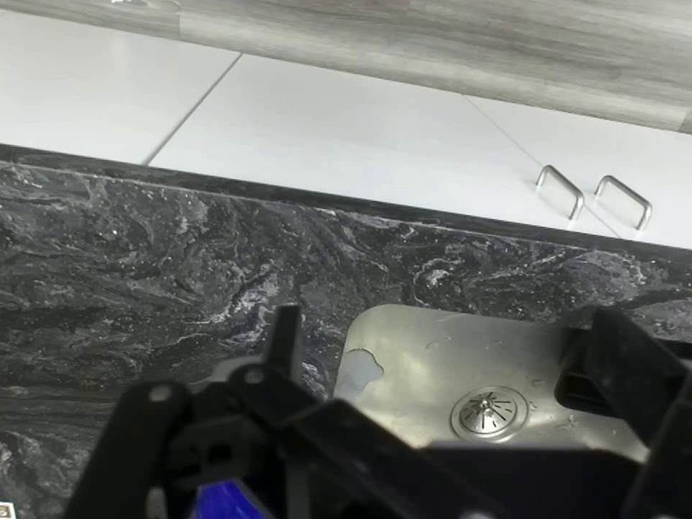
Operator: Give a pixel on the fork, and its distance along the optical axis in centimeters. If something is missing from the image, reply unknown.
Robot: unknown
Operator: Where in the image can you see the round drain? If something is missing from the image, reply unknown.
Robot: (488, 412)
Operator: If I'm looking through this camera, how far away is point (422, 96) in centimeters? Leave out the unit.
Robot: 105.8
